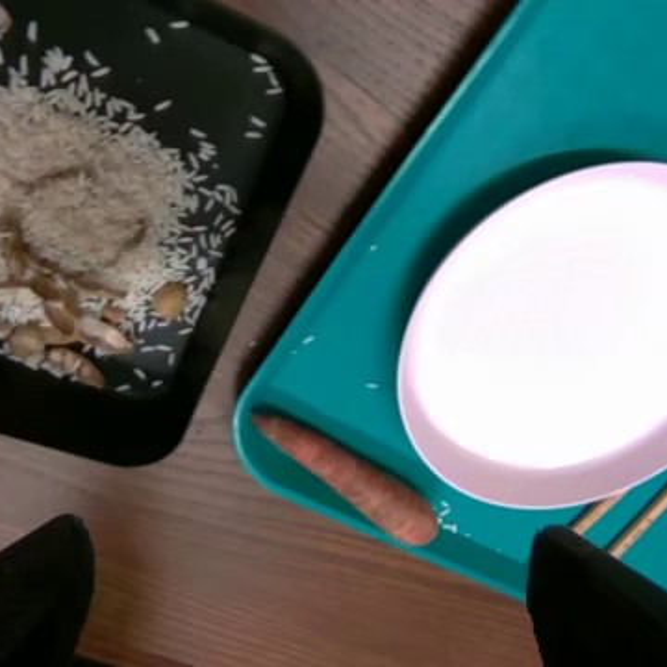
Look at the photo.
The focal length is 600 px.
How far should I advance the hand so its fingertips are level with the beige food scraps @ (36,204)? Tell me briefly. About 16.0 cm along the axis.
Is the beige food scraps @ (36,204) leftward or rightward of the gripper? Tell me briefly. Left.
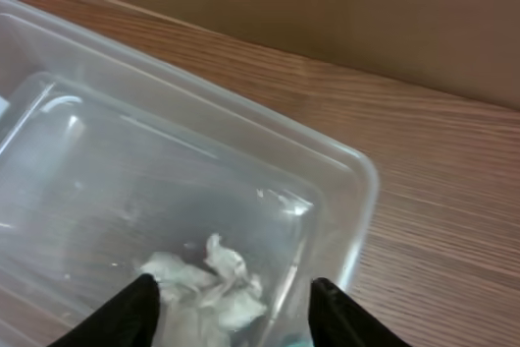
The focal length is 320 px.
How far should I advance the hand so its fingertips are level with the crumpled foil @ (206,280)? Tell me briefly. About 12.9 cm along the axis.
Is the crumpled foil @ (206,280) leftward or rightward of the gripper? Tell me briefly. Left.
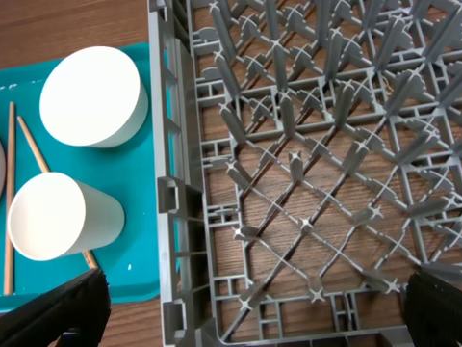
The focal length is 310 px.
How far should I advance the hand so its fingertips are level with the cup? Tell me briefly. About 16.5 cm along the axis.
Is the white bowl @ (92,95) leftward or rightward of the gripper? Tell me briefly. Left.
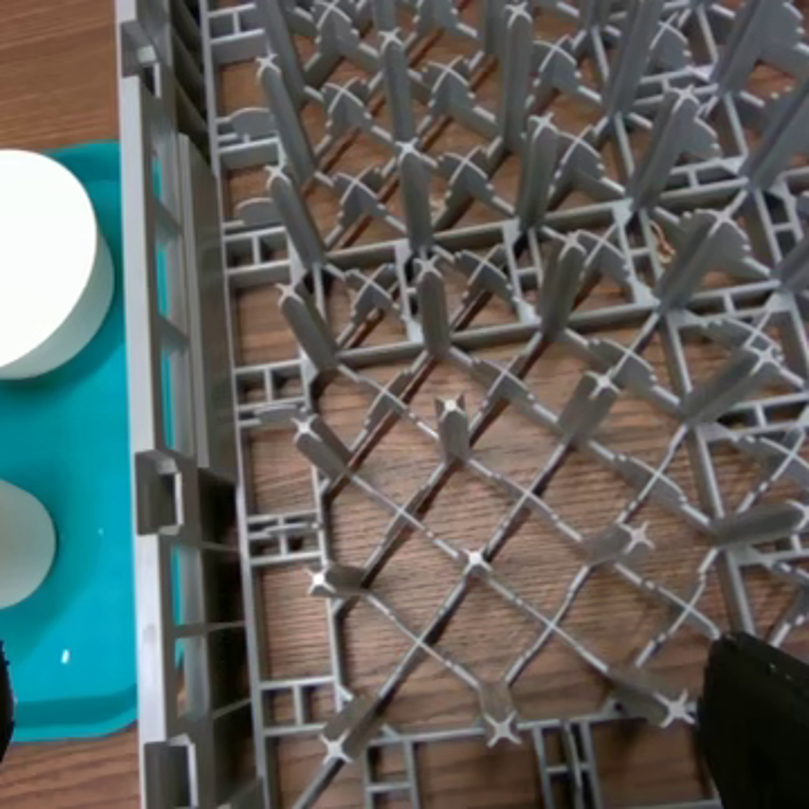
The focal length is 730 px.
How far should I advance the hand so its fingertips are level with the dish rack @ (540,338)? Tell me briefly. About 24.9 cm along the axis.
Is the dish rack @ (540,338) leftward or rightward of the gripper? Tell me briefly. Right.
